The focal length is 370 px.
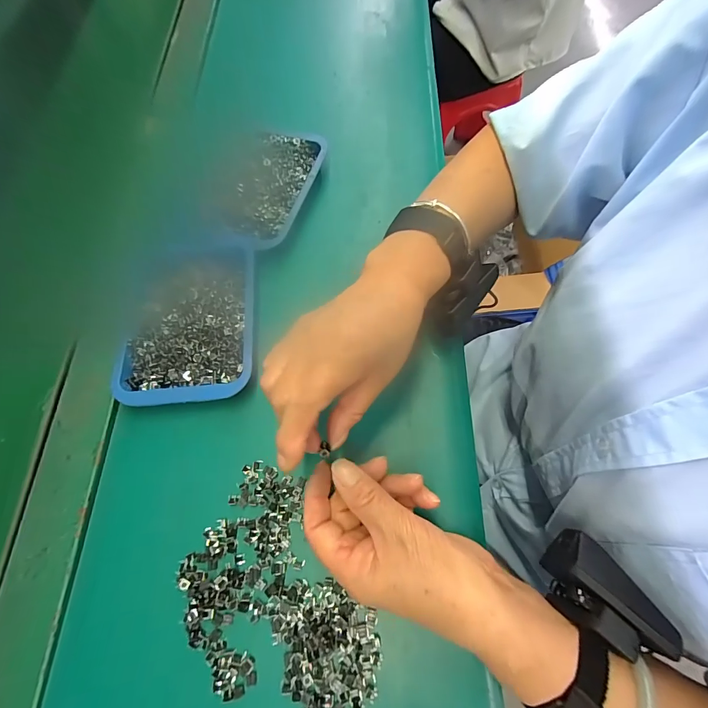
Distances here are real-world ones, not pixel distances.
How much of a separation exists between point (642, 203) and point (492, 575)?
0.220 metres

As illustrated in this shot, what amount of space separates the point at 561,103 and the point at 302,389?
0.252 m

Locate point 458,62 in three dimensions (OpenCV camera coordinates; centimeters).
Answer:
(25.1, -69.8, 88.9)

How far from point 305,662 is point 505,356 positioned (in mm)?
369

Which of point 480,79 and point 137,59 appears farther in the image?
point 137,59

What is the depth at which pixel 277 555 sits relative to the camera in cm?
27.1

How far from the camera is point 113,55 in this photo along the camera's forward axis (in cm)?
105.8

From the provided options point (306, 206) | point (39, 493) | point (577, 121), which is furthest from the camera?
point (306, 206)

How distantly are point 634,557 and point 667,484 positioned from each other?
0.063 metres

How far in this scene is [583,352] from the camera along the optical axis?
0.245 m

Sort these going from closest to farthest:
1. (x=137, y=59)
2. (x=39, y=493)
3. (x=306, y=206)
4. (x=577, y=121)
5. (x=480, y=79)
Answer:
1. (x=577, y=121)
2. (x=39, y=493)
3. (x=306, y=206)
4. (x=480, y=79)
5. (x=137, y=59)

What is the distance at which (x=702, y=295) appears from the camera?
178 millimetres

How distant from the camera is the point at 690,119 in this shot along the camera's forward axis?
19.1cm

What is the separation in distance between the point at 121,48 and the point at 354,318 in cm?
135.2

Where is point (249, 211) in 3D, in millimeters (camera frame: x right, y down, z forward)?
(-102, -139, 362)

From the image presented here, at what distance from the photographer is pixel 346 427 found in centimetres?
23.7

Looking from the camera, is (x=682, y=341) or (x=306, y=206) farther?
(x=306, y=206)

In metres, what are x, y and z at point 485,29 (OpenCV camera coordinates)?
(0.314, -0.778, 0.887)

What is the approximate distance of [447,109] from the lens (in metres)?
1.001

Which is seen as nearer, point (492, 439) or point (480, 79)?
point (492, 439)

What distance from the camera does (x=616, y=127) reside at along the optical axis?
216 mm

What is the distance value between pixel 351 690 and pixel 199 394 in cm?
23.1

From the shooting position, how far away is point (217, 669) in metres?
0.246
